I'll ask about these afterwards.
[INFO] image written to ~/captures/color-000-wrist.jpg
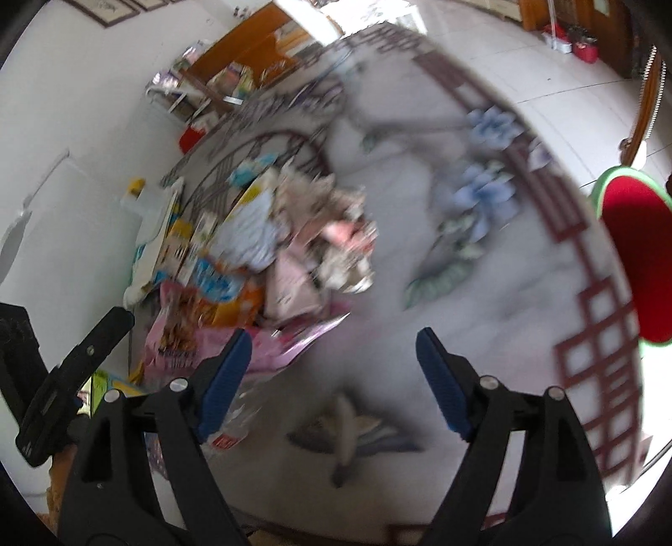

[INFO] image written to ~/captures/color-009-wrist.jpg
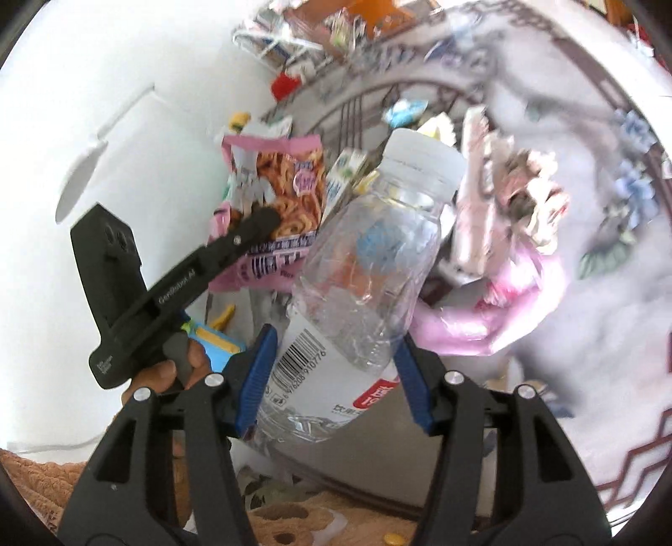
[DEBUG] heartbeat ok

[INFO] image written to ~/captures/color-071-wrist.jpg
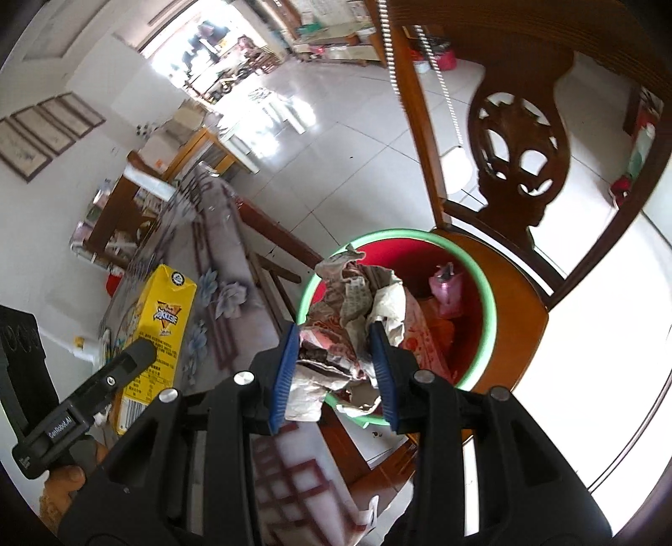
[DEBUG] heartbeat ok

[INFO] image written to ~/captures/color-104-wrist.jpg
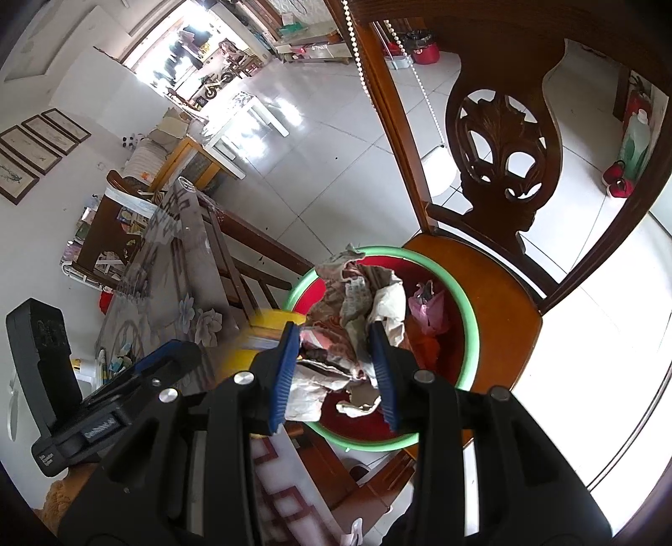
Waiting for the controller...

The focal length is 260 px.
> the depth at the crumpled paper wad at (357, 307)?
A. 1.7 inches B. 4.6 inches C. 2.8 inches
B. 4.6 inches
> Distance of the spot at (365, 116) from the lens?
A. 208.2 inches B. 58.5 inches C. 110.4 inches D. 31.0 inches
B. 58.5 inches
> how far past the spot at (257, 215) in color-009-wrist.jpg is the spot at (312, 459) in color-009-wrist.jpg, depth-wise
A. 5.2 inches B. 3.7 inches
B. 3.7 inches
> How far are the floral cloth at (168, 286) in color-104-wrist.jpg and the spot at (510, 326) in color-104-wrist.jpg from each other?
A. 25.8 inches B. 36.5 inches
A. 25.8 inches
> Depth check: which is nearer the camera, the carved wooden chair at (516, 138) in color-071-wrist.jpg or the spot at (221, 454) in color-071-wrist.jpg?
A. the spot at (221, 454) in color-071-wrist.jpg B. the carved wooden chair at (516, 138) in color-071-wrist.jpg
A. the spot at (221, 454) in color-071-wrist.jpg
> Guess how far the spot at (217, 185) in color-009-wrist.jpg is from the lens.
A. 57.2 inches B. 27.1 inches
B. 27.1 inches
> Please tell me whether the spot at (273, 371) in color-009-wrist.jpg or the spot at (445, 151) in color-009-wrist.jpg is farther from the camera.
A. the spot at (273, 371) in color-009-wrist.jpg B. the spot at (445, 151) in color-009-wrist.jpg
A. the spot at (273, 371) in color-009-wrist.jpg
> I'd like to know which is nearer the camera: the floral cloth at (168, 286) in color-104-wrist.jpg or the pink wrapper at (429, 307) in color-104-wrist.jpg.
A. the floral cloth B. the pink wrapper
B. the pink wrapper
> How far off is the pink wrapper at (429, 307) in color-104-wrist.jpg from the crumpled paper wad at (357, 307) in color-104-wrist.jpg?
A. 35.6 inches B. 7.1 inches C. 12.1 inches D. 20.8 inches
B. 7.1 inches
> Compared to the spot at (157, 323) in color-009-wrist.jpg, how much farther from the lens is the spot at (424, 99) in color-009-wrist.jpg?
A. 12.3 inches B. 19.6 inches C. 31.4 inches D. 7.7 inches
D. 7.7 inches
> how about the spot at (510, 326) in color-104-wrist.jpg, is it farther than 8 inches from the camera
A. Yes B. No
A. Yes
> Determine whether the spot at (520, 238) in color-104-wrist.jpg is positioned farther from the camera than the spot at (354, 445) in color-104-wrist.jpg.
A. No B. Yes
B. Yes
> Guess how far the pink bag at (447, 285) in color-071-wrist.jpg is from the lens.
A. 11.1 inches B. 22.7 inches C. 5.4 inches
A. 11.1 inches
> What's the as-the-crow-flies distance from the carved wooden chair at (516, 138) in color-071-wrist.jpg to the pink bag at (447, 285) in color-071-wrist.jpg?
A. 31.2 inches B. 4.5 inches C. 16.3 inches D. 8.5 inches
D. 8.5 inches
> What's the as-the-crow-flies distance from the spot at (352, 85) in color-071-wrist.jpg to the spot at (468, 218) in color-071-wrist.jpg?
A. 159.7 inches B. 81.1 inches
B. 81.1 inches
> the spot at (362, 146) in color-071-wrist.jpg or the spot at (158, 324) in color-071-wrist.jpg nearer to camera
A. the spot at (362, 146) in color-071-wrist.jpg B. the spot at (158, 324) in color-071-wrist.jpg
B. the spot at (158, 324) in color-071-wrist.jpg
